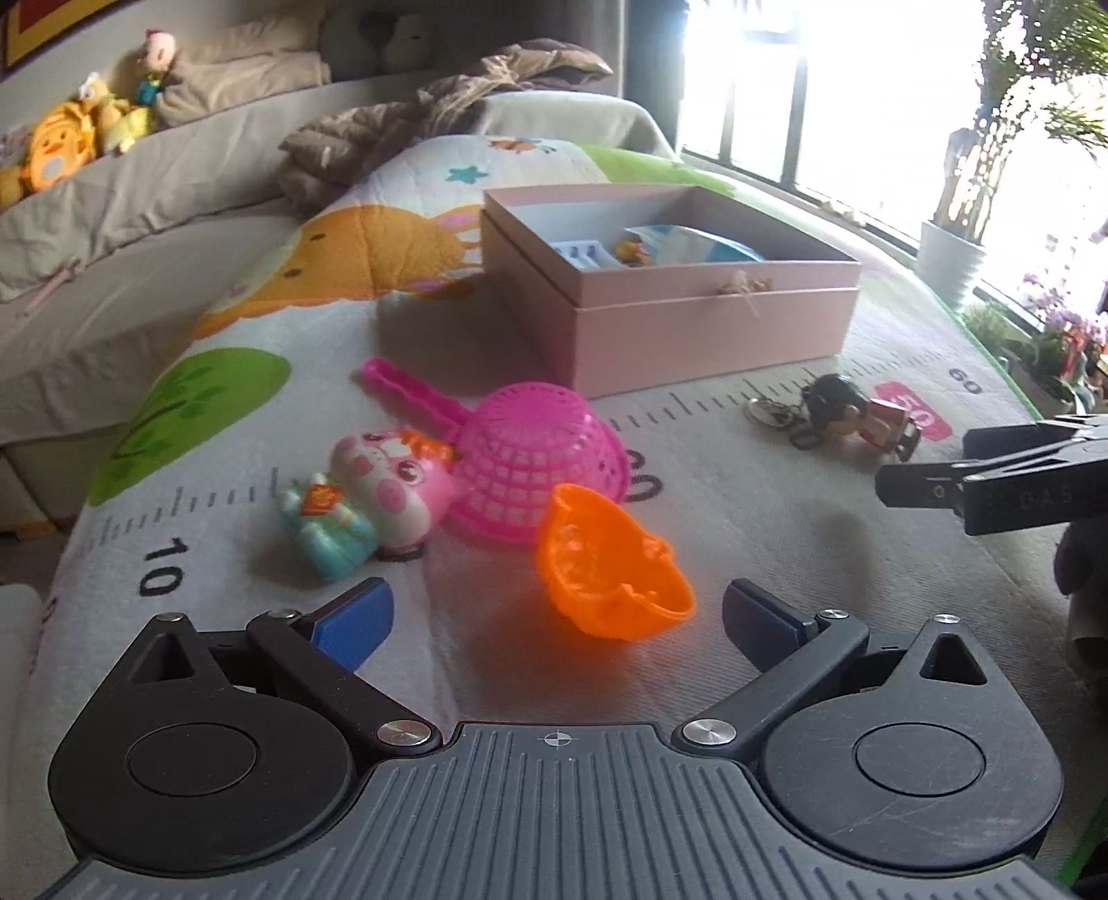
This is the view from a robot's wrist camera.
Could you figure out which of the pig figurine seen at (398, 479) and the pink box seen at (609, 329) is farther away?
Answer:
the pink box
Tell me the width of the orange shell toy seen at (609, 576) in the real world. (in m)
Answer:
around 0.033 m
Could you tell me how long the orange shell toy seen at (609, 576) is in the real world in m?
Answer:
around 0.048 m
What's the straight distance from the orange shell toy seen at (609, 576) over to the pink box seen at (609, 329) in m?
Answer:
around 0.131 m
